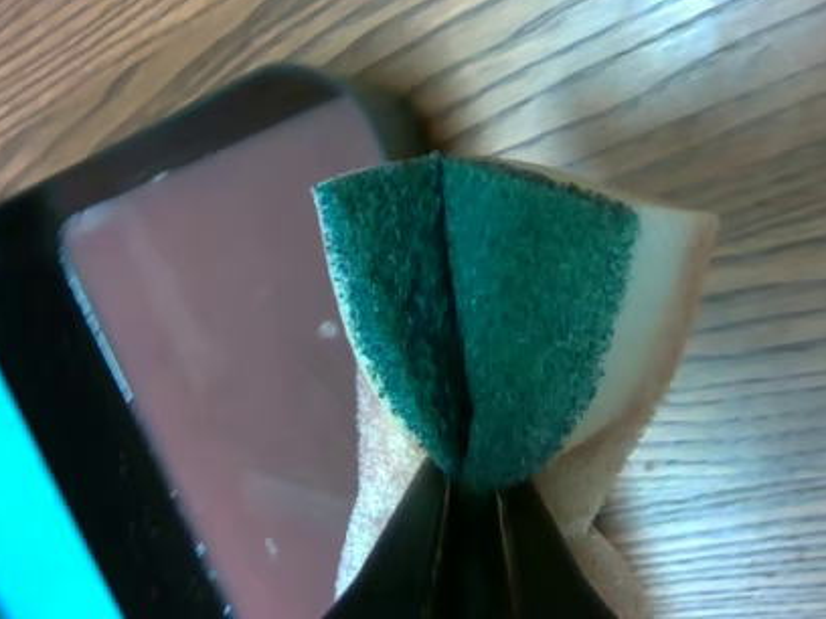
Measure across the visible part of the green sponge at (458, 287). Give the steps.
Real span ≈ 3.7 cm
Edge pixels: (420, 441), (490, 162)
Apparent span = √((490 − 420)² + (441 − 162)²) = 288 px
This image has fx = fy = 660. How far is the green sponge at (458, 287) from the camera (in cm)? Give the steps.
Distance from the camera = focal length × real span / apparent span = 660 × 3.7 / 288 = 8.5 cm
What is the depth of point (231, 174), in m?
0.225
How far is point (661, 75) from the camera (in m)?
0.171
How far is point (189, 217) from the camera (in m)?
0.237
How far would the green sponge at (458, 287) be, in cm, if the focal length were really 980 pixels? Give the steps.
Distance from the camera = focal length × real span / apparent span = 980 × 3.7 / 288 = 12.6 cm
